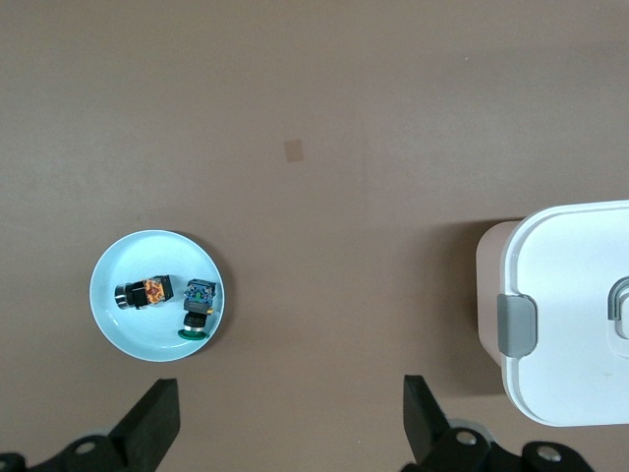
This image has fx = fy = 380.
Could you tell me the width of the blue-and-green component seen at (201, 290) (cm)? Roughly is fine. ~4 cm
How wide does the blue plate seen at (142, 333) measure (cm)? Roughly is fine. ~18 cm
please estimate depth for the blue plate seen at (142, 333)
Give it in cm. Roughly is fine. ~54 cm
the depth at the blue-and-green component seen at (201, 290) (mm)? ~509 mm
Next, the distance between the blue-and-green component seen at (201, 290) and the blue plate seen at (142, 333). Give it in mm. ~121 mm
